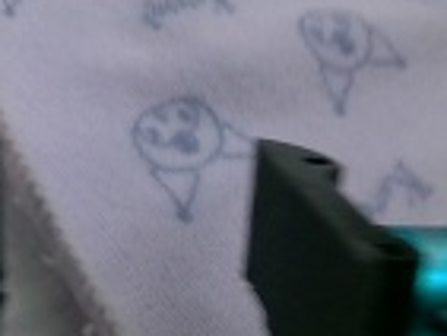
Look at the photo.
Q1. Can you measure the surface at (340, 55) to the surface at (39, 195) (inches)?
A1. Best guess: 3.9 inches.

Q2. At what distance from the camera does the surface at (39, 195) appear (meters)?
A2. About 0.100 meters.

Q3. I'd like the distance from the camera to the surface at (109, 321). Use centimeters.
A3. 9.8 centimeters or so.

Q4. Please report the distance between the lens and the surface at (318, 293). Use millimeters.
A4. The camera is 82 millimeters from the surface at (318, 293).

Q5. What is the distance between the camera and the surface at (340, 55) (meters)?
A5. It's about 0.176 meters away.

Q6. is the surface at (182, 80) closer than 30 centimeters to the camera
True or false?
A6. True.

